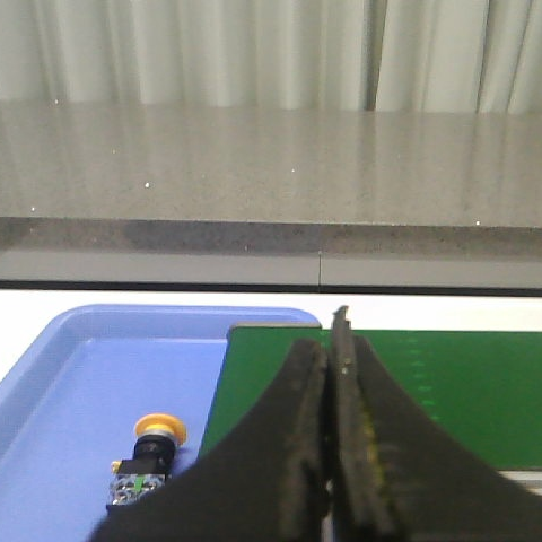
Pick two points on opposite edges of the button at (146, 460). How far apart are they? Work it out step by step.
Actual size: about 7.4 cm
Endpoints: (120, 505), (173, 415)
Apparent size = sqrt((173 - 120)^2 + (505 - 415)^2) = 104 px
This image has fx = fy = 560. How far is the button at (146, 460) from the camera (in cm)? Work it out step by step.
Distance from the camera = focal length * actual size / apparent size = 560 * 7.4 / 104 = 39.8 cm
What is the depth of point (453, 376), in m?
0.42
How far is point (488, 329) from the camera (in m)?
0.60
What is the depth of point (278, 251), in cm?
63.1
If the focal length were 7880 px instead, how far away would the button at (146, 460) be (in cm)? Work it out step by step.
Distance from the camera = focal length * actual size / apparent size = 7880 * 7.4 / 104 = 560.7 cm
